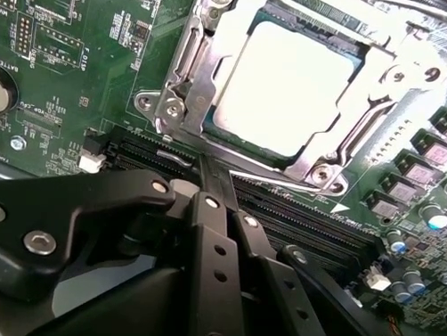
Please check if the cpu at pixel [285, 76]'s width goes beyond 0.1 m. no
Between the cpu at pixel [285, 76] and the metal bracket at pixel [192, 76], what's the distance? 0.035 m
